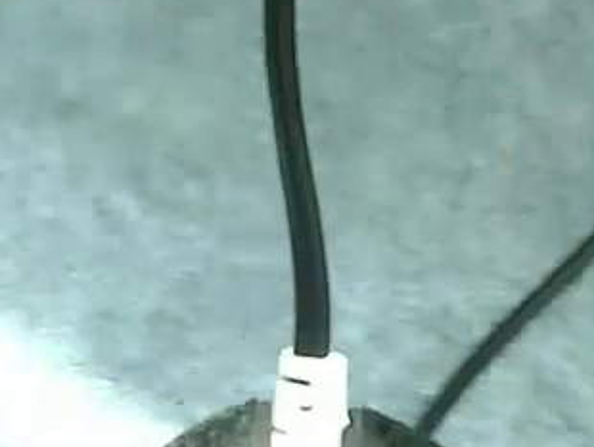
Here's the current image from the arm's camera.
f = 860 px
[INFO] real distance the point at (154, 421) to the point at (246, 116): 6 cm
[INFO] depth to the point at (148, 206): 16 cm
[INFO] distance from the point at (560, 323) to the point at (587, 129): 4 cm
